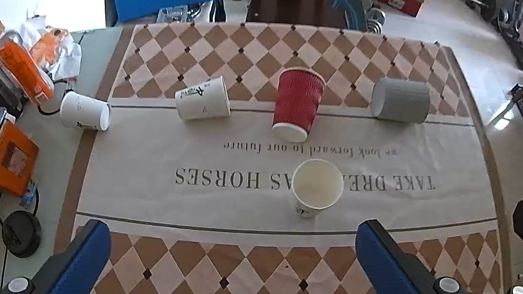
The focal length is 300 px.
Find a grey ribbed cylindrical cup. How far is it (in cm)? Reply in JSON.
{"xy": [397, 100], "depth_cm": 49.3}
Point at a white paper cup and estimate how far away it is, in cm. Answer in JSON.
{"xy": [316, 181], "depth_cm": 42.5}
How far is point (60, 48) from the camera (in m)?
0.65
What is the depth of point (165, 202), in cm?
48.7
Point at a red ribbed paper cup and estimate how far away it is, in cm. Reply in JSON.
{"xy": [300, 87], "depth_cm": 50.1}
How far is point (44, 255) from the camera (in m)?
0.43
